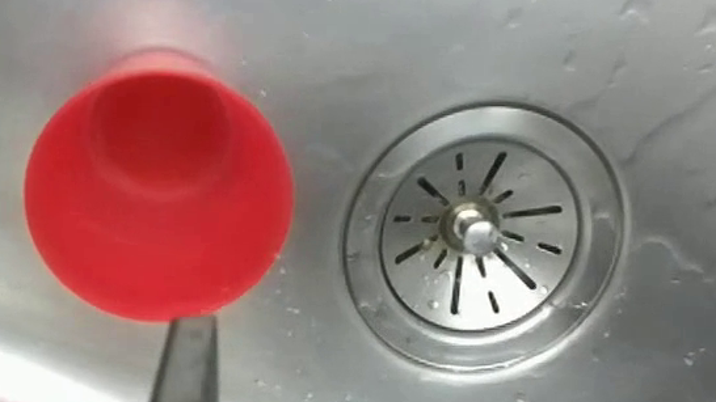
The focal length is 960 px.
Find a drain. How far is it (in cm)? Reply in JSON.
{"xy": [483, 228], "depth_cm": 37.8}
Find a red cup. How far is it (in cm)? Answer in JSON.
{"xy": [156, 169], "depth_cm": 35.4}
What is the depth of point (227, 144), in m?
0.347
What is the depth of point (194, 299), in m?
0.284
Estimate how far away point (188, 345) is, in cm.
14.5
